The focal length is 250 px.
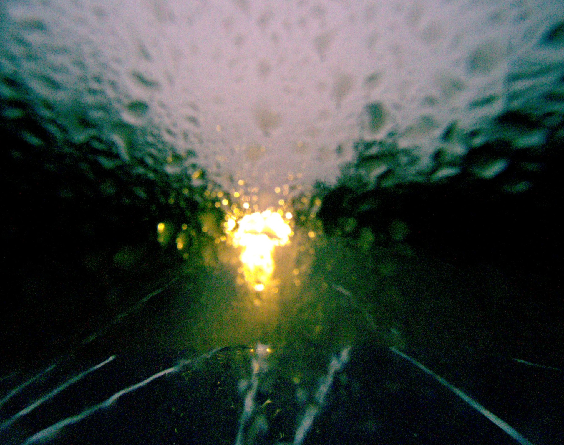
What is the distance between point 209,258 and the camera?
34.3 feet

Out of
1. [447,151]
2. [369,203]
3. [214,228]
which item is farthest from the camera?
[214,228]

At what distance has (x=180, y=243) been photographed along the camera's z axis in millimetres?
24484

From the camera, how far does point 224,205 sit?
1957 inches

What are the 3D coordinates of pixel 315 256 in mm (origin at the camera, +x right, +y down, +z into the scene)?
(1324, 1397, 10393)

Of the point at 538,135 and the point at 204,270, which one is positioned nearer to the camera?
the point at 204,270

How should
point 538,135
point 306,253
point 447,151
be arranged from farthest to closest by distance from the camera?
point 447,151, point 538,135, point 306,253

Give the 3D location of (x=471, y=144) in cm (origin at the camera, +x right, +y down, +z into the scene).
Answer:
(971, -400, 1375)

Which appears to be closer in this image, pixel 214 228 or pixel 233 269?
pixel 233 269

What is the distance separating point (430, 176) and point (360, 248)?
9.37 meters

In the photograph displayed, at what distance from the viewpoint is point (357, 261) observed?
914 cm

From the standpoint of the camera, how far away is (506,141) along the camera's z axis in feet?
40.2

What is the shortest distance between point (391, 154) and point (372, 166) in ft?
8.45

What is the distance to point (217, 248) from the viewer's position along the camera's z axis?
14.5 metres

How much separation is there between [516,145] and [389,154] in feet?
63.2

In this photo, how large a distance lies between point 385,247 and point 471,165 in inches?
225

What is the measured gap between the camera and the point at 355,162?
34934 mm

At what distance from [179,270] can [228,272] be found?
189 centimetres

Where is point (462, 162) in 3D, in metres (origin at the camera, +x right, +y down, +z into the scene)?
(9.34, -3.15, 13.91)

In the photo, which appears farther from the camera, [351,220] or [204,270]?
[351,220]

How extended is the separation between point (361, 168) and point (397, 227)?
571 inches

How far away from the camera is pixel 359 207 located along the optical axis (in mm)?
29844

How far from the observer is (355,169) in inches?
1316
